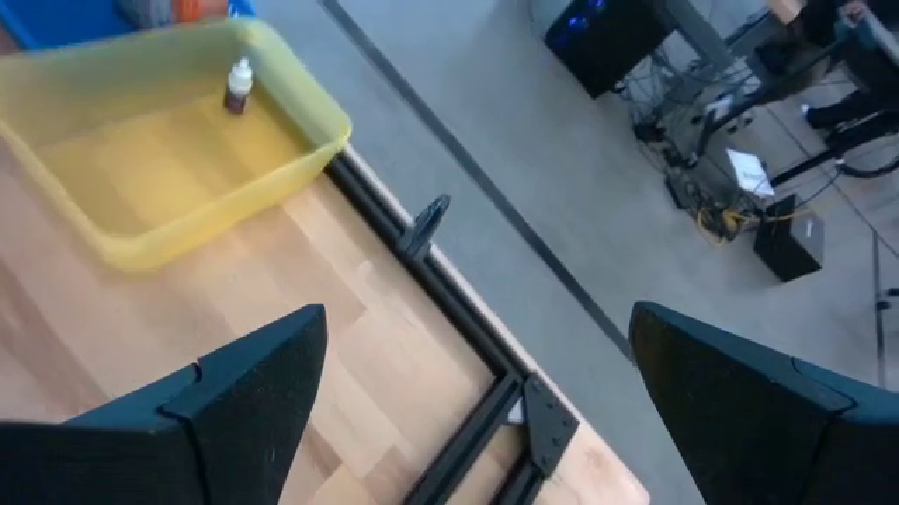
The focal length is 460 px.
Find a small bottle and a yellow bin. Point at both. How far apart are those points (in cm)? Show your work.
Small bottle: at (242, 72), depth ≈ 34.8 cm
Yellow bin: at (158, 167), depth ≈ 32.6 cm
Difference across the image ≈ 9.3 cm
Depth difference = 34.8 - 32.6 = 2.2 cm
Total distance = √(difference across the image² + depth difference²) = √(9.3² + 2.2²) = 9.6 cm
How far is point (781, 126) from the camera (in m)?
3.576
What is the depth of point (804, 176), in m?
3.127
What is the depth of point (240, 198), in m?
0.292
